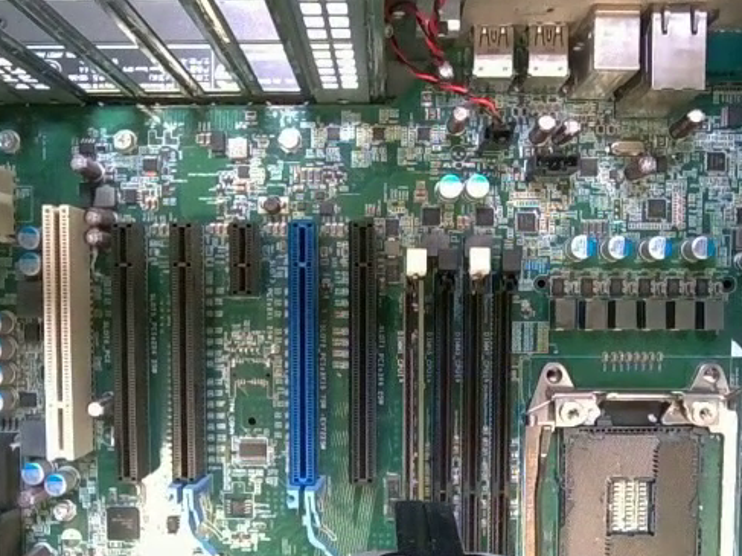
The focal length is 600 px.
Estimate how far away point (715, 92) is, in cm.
20.8
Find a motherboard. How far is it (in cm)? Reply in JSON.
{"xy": [244, 163], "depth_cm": 21.1}
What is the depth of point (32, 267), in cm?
20.5
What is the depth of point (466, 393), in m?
0.21
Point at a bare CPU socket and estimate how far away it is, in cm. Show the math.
Pixel: (631, 489)
Opposite edges: (563, 504), (697, 506)
Size in the image = sqrt((697 - 563)^2 + (506 - 504)^2) = 134 px
Real size ≈ 4.8 cm
Distance = focal length * real size / size in the image = 600 * 4.8 / 134 = 21.5 cm
